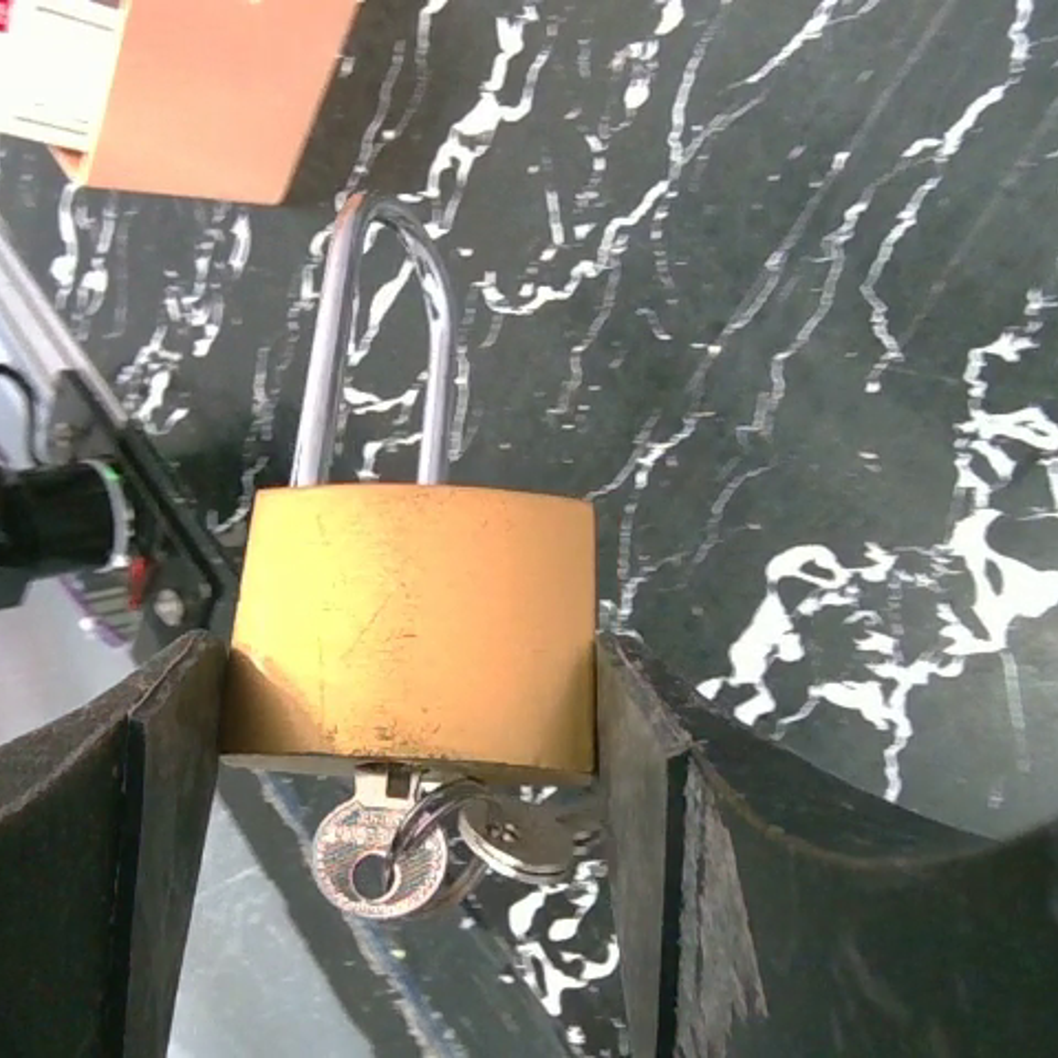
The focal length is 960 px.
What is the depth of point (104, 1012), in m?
0.09
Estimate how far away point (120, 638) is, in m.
0.59
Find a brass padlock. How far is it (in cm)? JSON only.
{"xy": [415, 594], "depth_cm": 14.6}
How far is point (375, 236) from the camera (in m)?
0.37
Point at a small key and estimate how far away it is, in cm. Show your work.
Pixel: (519, 843)
Edge pixels: (458, 819), (573, 858)
Size in pixels = √((573 − 458)² + (858 − 819)²) = 121 px
Physical size ≈ 2.1 cm
Depth = focal length × physical size ÷ size in pixels = 960 × 2.1 ÷ 121 = 16.7 cm
